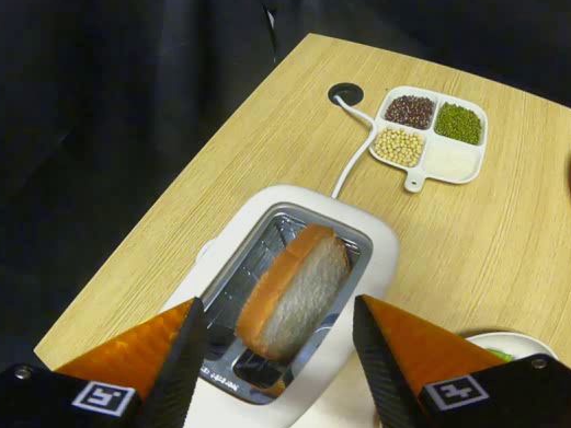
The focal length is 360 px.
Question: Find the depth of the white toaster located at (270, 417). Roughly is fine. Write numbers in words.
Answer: One hundred ninety millimetres

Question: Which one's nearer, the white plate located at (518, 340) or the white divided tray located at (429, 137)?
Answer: The white plate

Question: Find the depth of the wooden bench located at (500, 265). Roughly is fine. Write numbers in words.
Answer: Three hundred sixty-seven millimetres

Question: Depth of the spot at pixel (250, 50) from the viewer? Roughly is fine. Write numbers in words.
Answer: Eight hundred fifty-five millimetres

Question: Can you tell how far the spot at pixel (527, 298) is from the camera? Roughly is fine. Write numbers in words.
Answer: Three hundred forty millimetres

